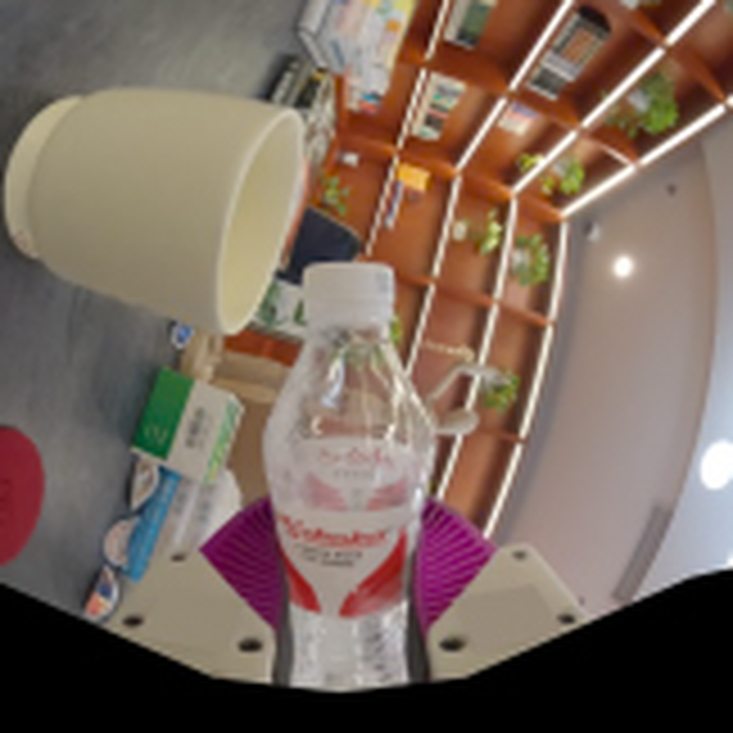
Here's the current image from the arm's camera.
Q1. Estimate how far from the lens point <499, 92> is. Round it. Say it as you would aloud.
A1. One hundred forty-six centimetres.

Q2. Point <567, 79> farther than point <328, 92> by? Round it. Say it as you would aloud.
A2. Eighty-six centimetres.

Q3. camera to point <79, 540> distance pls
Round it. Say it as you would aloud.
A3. Twenty-two centimetres.

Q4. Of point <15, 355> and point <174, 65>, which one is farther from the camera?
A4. Point <174, 65>.

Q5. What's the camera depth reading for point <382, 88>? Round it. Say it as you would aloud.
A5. Forty-nine centimetres.

